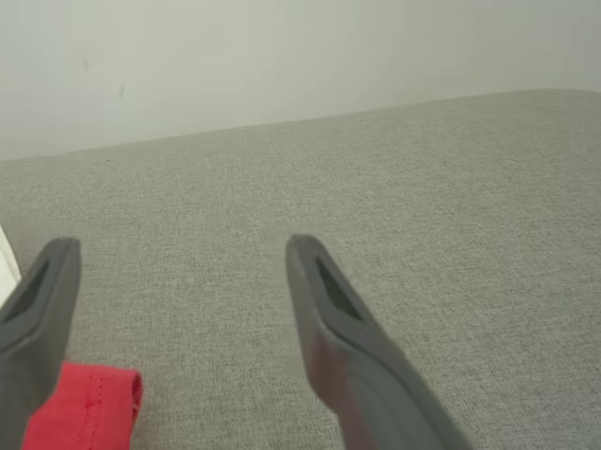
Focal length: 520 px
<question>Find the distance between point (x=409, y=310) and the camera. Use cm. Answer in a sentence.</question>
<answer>The z-distance from the camera to point (x=409, y=310) is 22.9 cm.</answer>
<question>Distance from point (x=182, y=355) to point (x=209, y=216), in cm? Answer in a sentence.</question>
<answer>Measured in 3D, the distance from point (x=209, y=216) to point (x=182, y=355) is 10.2 cm.</answer>
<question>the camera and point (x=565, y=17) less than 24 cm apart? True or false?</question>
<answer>false</answer>
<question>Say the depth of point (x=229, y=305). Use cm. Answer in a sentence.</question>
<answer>The depth of point (x=229, y=305) is 22.8 cm.</answer>
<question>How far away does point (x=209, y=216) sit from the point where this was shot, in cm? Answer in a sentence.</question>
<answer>Seen from the camera, point (x=209, y=216) lies at a depth of 28.8 cm.</answer>
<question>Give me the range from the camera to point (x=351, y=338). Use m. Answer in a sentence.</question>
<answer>Point (x=351, y=338) has a depth from the camera of 0.083 m.</answer>
